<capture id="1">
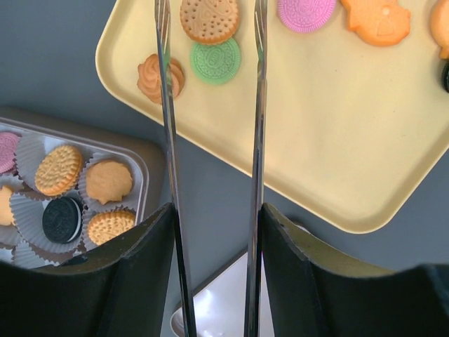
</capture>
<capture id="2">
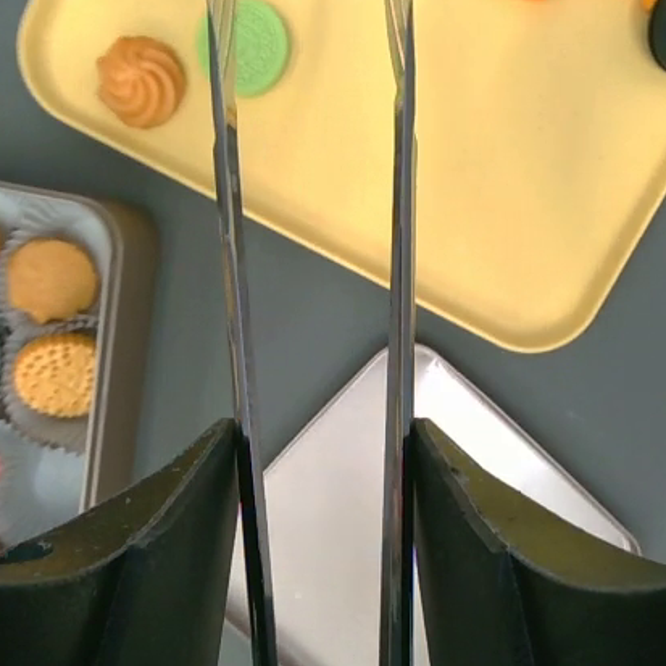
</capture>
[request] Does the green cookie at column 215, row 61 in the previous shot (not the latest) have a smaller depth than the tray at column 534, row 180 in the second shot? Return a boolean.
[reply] true
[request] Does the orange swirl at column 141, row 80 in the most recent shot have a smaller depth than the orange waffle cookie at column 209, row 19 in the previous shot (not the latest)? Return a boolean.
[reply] false
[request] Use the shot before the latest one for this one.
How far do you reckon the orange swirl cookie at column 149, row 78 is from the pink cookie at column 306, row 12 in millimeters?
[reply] 140 mm
